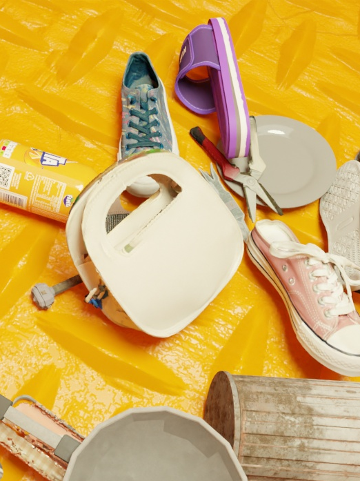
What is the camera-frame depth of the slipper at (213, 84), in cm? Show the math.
Edge pixels: (199, 25), (230, 159)
Physical size across the view ≈ 20.3 cm
Apparent size = √((230 − 199)² + (159 − 25)²) = 138 px
Focal length ≈ 630 px
Distance = focal length × physical size / apparent size = 630 × 20.3 / 138 = 92.7 cm
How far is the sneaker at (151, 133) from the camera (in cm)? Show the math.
Edge pixels: (148, 56), (140, 197)
Physical size across the view ≈ 19.7 cm
Apparent size = √((148 − 140)² + (197 − 56)²) = 141 px
Distance = focal length × physical size / apparent size = 630 × 19.7 / 141 = 88.0 cm
